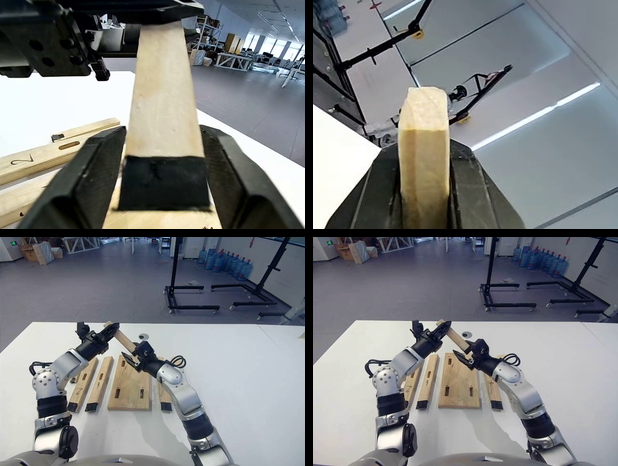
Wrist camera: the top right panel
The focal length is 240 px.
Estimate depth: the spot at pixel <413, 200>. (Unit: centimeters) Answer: about 6.4 cm
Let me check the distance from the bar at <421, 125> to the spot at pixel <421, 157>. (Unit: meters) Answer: about 0.008 m
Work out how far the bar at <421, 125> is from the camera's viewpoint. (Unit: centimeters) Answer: about 6.2 cm
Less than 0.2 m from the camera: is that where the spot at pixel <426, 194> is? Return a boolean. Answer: true
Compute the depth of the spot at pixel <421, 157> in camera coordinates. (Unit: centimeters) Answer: about 6.2 cm
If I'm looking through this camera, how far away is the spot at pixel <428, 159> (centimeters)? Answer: about 6.3 cm
